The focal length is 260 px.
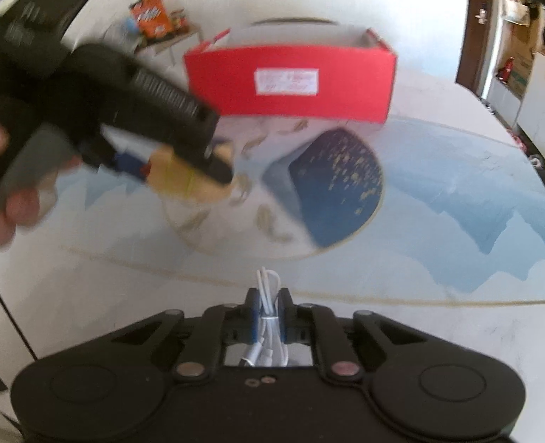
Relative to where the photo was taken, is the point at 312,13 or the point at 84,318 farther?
the point at 312,13

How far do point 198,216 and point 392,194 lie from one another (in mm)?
190

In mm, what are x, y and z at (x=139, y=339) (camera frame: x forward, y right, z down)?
(71, -43, 38)

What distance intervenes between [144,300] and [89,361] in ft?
0.51

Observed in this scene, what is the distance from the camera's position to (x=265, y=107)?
0.34 meters

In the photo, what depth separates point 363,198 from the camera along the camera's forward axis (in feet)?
0.79

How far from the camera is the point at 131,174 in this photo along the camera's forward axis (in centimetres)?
18.9

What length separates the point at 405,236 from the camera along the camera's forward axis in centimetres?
20.9

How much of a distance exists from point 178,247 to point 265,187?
10.3cm

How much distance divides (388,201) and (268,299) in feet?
0.54

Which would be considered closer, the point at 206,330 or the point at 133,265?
the point at 206,330

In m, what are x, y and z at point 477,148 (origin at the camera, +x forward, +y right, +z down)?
(0.289, 0.302, -0.111)

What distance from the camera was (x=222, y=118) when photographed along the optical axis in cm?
36.4

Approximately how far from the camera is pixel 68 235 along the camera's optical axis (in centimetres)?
24.3

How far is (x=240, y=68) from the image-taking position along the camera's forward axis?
0.30 m

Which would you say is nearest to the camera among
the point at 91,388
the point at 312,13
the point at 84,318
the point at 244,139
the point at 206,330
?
the point at 91,388

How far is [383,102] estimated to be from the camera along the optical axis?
0.30 meters

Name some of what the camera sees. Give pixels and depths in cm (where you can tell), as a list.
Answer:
- toy [183,174]: 17.7 cm
- orange packet [149,13]
- red box [289,84]: 30.6 cm
- coiled white cable [269,308]
